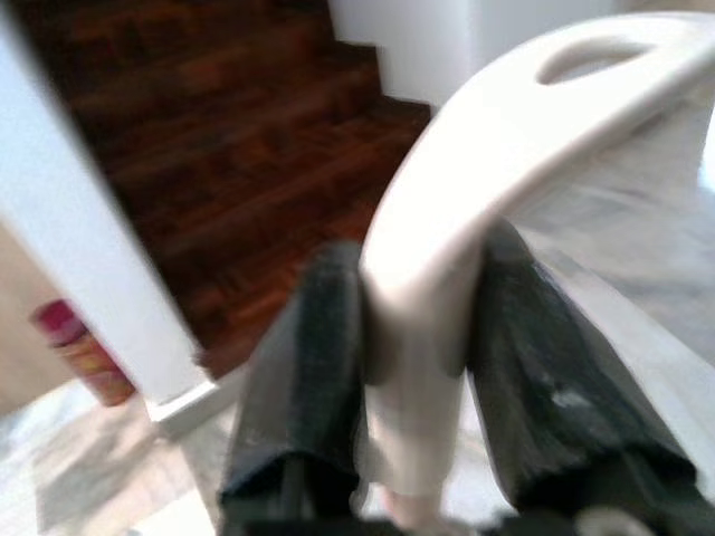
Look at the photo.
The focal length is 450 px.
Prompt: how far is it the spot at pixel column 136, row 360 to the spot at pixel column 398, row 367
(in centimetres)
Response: about 98.6 cm

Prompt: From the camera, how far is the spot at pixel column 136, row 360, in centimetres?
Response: about 92.9 cm

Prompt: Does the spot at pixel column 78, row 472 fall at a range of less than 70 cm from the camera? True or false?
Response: false

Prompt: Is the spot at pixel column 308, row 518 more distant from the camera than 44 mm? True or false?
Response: true

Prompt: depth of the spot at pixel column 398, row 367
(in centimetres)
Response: about 8.0 cm

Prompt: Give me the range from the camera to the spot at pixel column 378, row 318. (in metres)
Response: about 0.075 m

